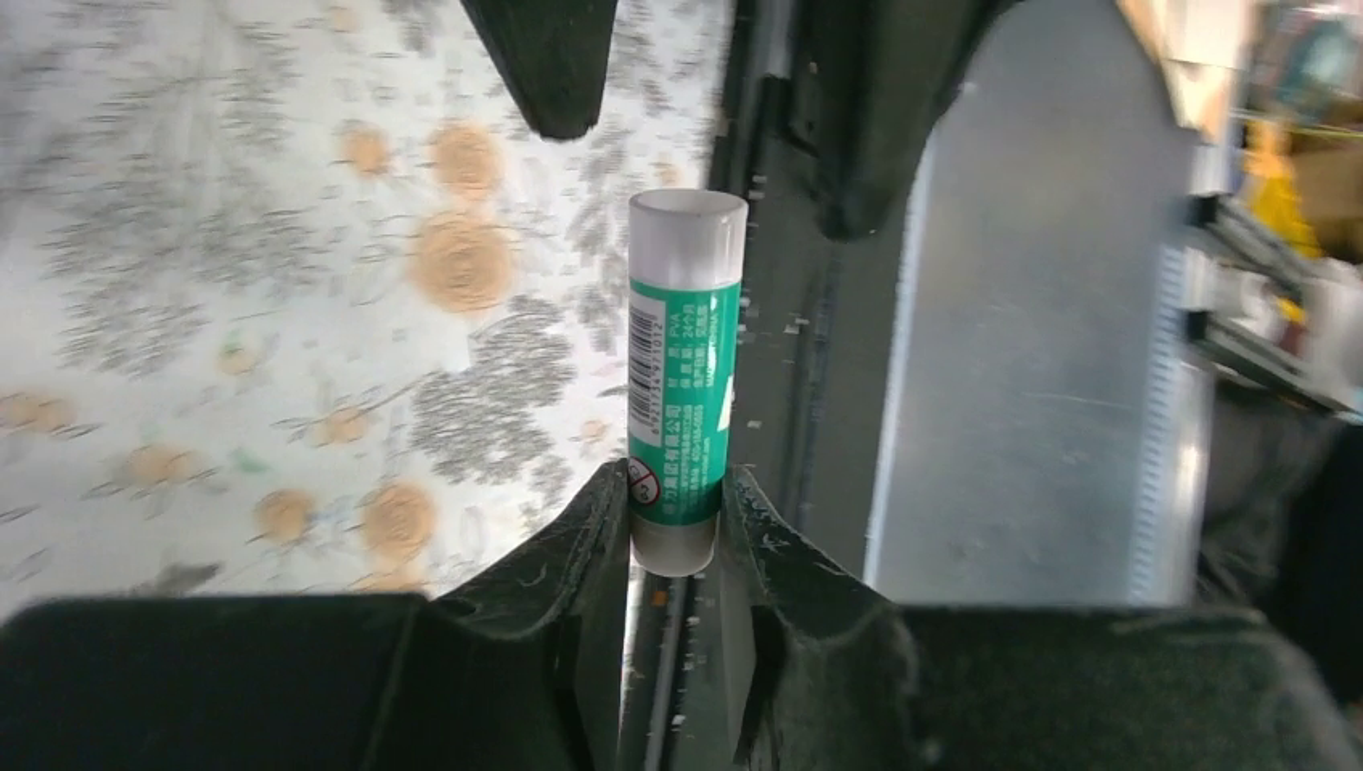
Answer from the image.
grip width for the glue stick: 0.7 inches
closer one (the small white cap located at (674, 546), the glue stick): the glue stick
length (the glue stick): 2.9 inches
